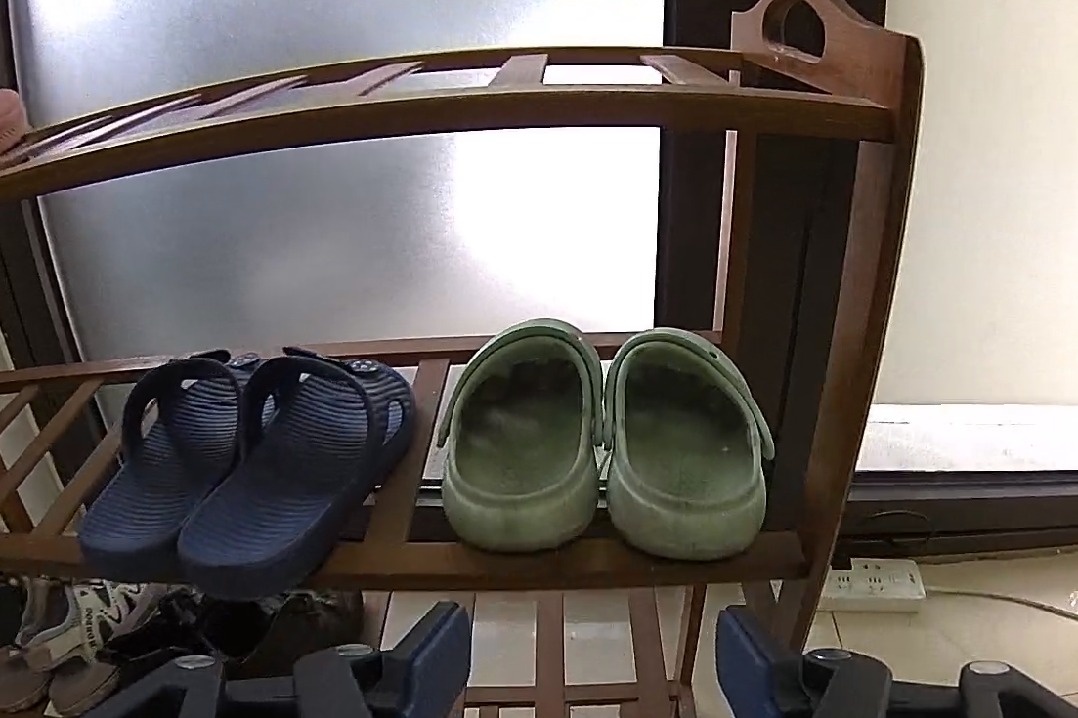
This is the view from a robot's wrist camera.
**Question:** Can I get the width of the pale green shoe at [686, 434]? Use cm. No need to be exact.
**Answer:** 8 cm

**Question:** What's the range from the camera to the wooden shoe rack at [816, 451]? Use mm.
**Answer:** 306 mm

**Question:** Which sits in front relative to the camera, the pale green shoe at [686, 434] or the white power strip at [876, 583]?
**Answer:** The pale green shoe

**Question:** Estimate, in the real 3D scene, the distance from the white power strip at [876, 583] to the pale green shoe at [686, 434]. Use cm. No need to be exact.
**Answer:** 66 cm

